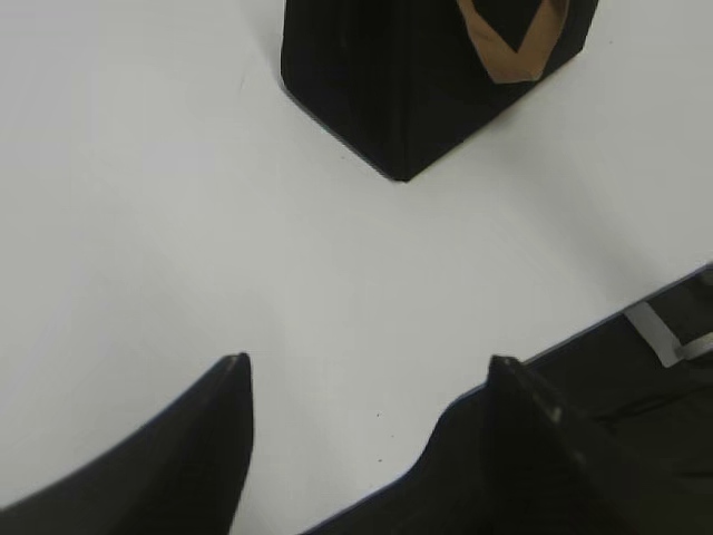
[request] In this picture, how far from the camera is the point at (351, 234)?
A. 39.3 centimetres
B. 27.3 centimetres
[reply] A
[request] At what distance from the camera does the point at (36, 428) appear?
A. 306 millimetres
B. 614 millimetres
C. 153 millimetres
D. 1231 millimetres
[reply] A
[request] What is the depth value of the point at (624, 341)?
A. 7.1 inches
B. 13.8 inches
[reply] B
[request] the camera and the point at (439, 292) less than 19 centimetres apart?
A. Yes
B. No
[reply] B
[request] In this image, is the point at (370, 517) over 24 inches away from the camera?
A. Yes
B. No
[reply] B
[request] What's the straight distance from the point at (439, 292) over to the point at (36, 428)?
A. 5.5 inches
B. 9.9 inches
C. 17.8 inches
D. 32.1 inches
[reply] B
